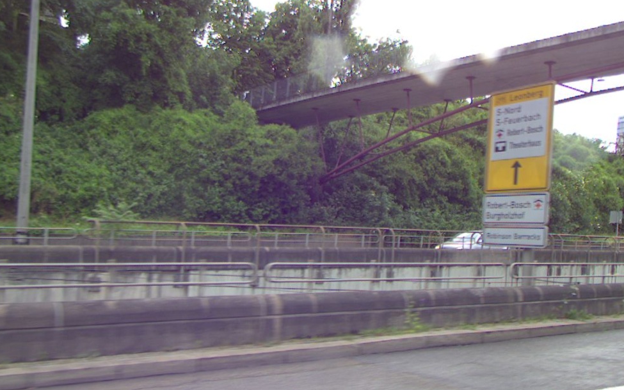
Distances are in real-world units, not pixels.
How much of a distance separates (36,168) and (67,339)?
20652 millimetres

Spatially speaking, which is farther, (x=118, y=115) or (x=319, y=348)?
(x=118, y=115)

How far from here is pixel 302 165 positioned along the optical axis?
32.5 m

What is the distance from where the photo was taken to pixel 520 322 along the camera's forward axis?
466 inches

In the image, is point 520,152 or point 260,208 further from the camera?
point 260,208

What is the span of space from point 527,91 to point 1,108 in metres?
22.0

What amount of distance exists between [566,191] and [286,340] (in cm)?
4333

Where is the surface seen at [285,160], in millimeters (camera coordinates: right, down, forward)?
(-1294, -1564, 30270)

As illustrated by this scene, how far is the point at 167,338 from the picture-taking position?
24.4 ft

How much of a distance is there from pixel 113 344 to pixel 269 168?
22.4 meters

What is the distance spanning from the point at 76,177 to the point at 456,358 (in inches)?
847

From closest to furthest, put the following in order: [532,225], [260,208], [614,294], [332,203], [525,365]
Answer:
[525,365], [532,225], [614,294], [260,208], [332,203]

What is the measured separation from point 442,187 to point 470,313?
28.8 m

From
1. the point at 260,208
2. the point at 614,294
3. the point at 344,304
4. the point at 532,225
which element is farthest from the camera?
the point at 260,208

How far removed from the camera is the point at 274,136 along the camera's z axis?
30.9m

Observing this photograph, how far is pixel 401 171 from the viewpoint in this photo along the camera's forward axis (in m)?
35.2

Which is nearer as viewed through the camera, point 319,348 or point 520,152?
point 319,348

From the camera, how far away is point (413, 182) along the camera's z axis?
36878 mm

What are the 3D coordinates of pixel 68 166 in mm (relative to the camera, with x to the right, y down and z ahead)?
(-10272, -1161, 26163)

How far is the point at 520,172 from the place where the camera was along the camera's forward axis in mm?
12465

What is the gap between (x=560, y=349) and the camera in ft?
29.4

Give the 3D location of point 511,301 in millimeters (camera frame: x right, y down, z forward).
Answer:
(3637, 1883, 11627)

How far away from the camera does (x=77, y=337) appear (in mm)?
6869
